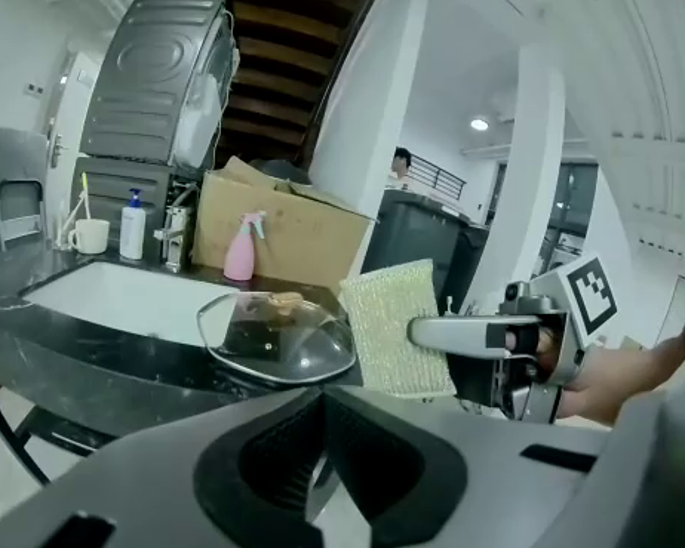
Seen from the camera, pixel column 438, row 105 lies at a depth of 444.7 cm.
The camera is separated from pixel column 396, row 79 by 82.6 cm.
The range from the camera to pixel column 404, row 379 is 19.2 cm.
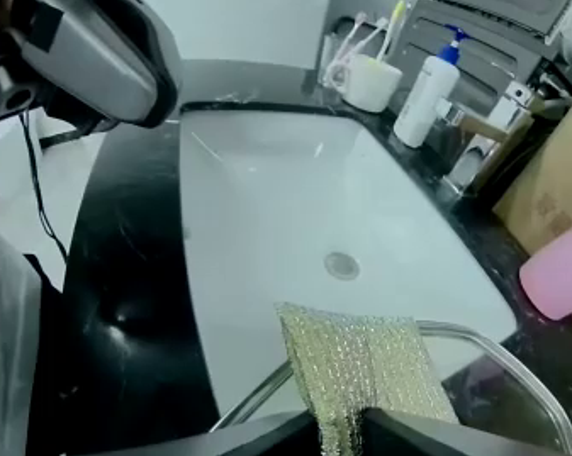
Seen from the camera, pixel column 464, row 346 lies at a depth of 15.3 cm.
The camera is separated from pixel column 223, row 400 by 12.3 cm.
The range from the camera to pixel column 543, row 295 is 18.6 cm.
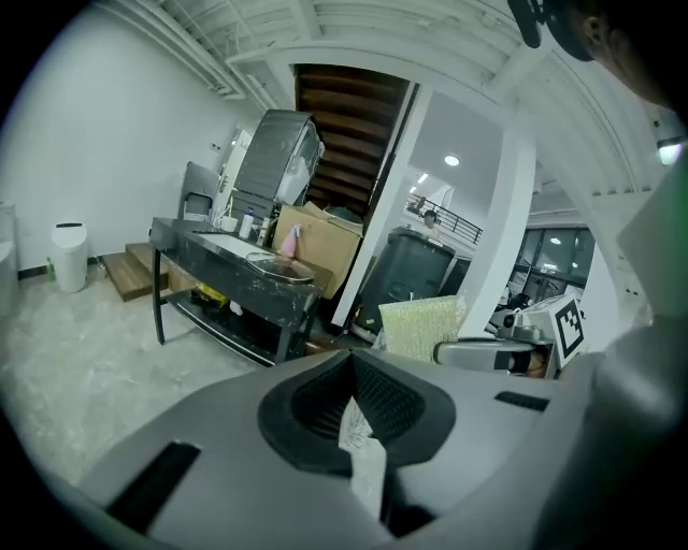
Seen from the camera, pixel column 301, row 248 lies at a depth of 100.1 cm.
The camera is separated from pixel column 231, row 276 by 54.0 cm.
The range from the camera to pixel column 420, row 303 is 16.6 cm.
